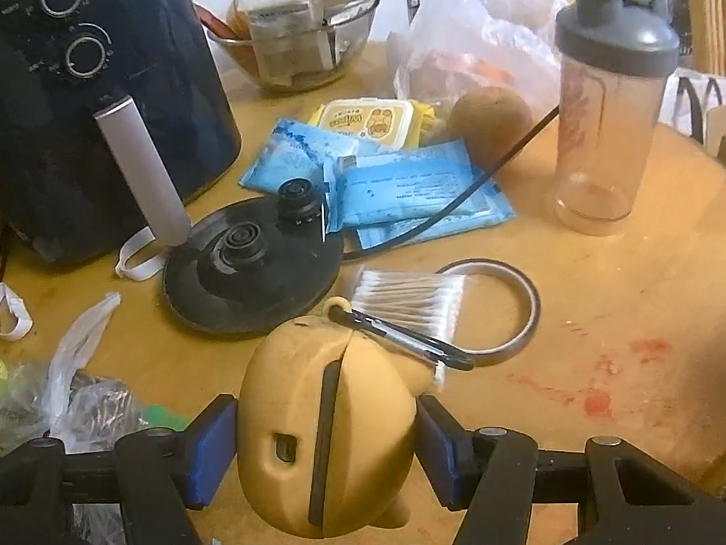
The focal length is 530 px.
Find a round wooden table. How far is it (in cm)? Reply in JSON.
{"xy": [680, 277], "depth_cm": 32.1}
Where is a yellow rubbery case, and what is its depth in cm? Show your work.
Pixel: (328, 431)
Opposite edges: (309, 537), (346, 327)
Size in pixels = √((346 - 309)² + (537 - 327)²) = 213 px
Actual size ≈ 5.3 cm
Distance = focal length · actual size / size in pixels = 530 · 5.3 / 213 = 13.2 cm
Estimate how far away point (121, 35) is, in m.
0.33
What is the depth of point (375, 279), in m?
0.33
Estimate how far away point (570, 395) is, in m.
0.29
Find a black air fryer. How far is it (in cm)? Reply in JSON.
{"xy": [66, 96], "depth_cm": 33.0}
